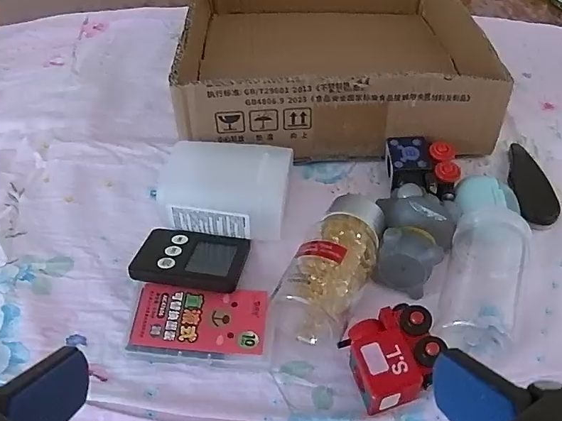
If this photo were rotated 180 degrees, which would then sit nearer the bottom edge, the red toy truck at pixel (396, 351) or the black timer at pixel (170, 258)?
the black timer
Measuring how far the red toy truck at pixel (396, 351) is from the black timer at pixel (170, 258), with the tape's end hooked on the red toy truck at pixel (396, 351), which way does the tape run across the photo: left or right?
left
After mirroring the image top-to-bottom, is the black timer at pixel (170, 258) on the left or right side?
left
